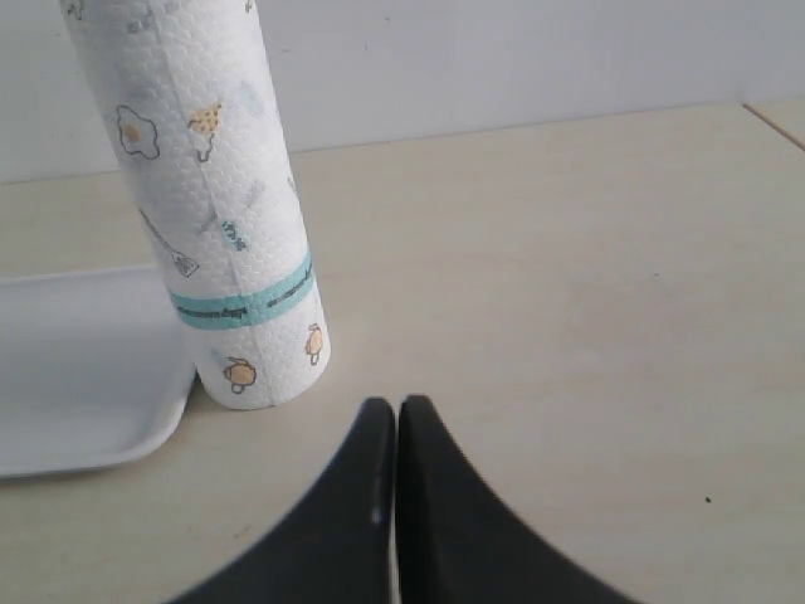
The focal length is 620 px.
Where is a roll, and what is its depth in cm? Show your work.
Pixel: (208, 201)
Opposite edges: (140, 213), (288, 157)
Size in the image = √((288 - 140)² + (213 - 157)²) = 158 px
Real size ≈ 7.8 cm
Distance = focal length × real size / size in the image = 620 × 7.8 / 158 = 30.6 cm
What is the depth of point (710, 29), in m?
0.632
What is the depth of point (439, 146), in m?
0.669
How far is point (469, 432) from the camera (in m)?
0.341
